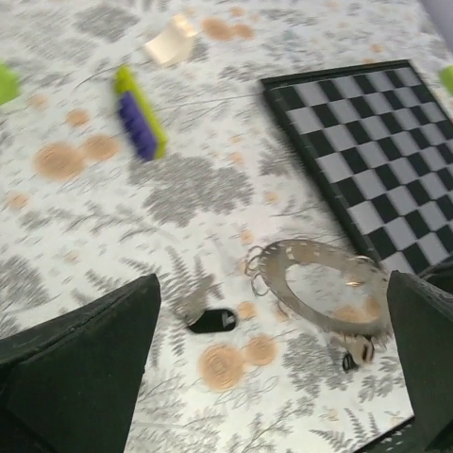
[INFO] side shift to align with the yellow strip: left by 15.2 cm
[INFO] gripper approach distance the yellow strip: 29.2 cm
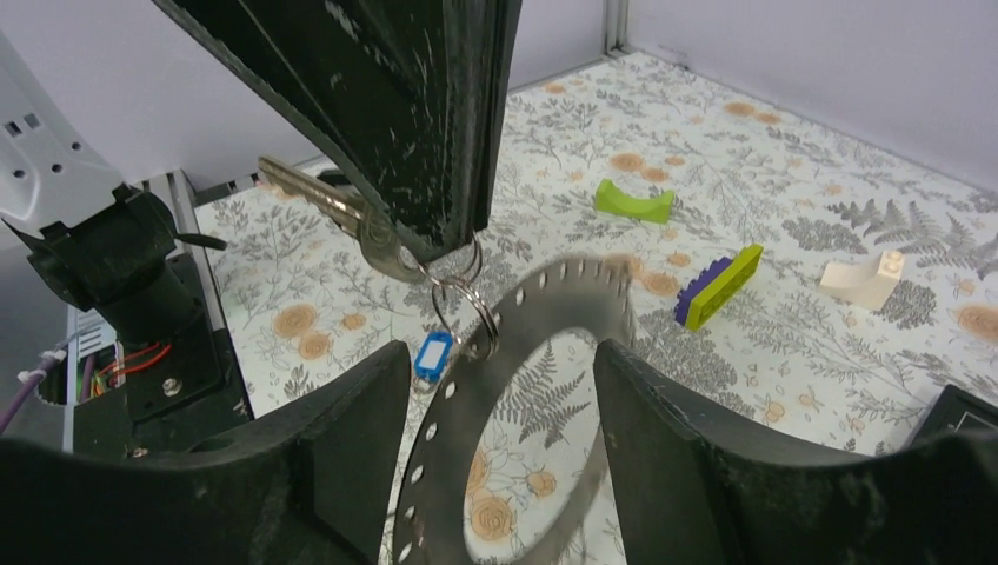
[INFO] side shift to align with the silver key at (341, 205): left by 3.9 cm
[INFO] gripper approach distance the silver key at (341, 205): 1.4 cm
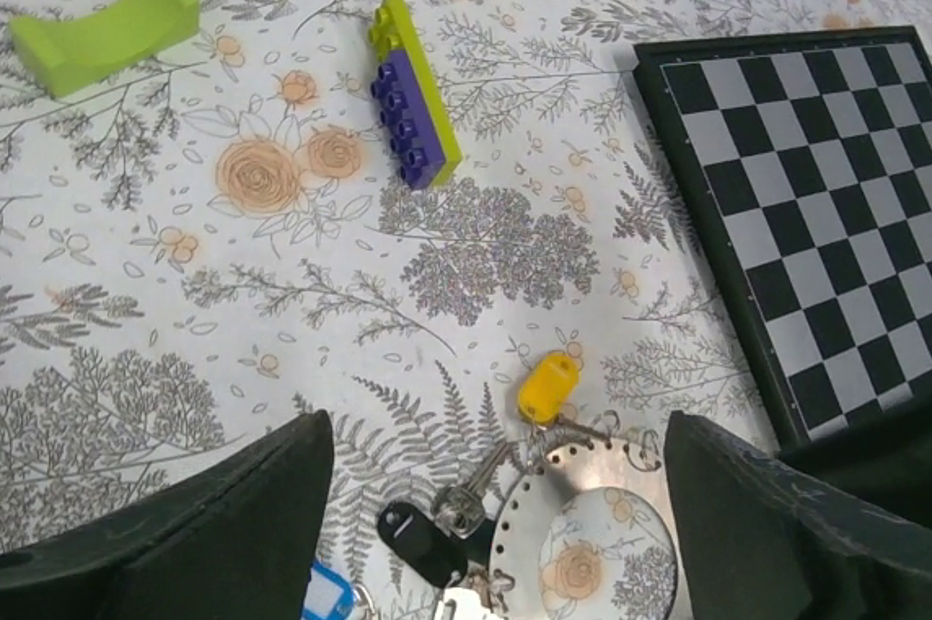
[INFO] side shift to align with the yellow-tagged key: right by 1.9 cm
[INFO] gripper approach distance the yellow-tagged key: 13.1 cm
